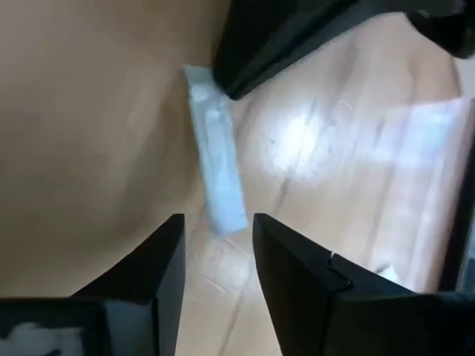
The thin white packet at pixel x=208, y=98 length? 6.7 cm.
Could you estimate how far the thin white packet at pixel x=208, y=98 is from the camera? 12.2 cm.
